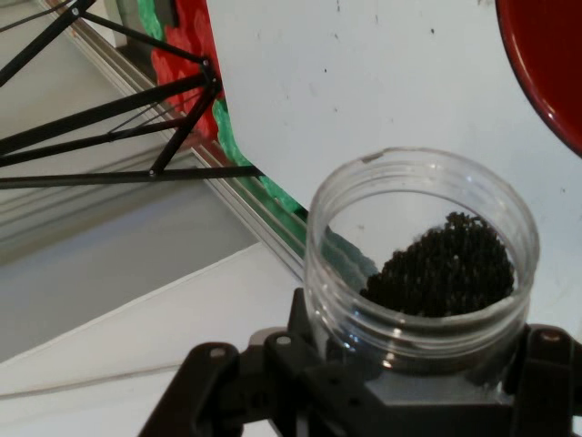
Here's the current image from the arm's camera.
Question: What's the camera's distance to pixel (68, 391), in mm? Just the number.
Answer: 711

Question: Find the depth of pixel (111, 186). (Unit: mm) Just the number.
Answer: 1019

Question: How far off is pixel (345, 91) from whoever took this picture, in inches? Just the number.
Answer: 18.7

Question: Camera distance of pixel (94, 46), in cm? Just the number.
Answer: 158.3

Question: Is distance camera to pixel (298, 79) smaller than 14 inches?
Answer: no

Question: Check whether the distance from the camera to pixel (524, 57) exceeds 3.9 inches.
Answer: yes

